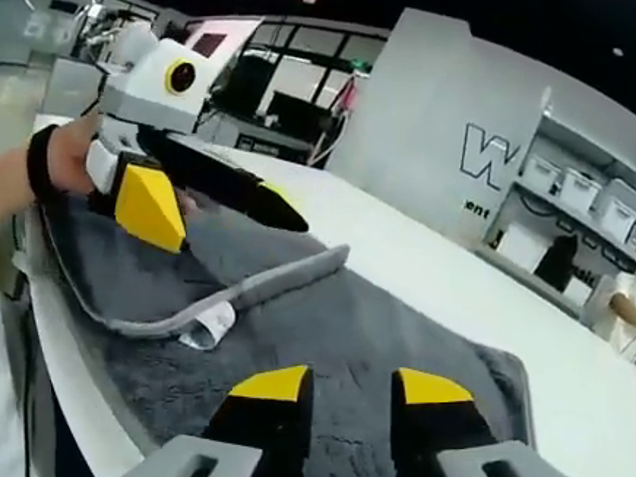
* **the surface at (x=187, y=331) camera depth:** 0.6 feet
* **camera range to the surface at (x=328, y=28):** 12.1 feet
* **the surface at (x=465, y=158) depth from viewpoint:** 8.5 feet
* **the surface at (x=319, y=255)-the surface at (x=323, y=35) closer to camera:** the surface at (x=319, y=255)
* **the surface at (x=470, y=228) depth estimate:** 8.5 feet
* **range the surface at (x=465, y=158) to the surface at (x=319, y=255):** 8.9 feet
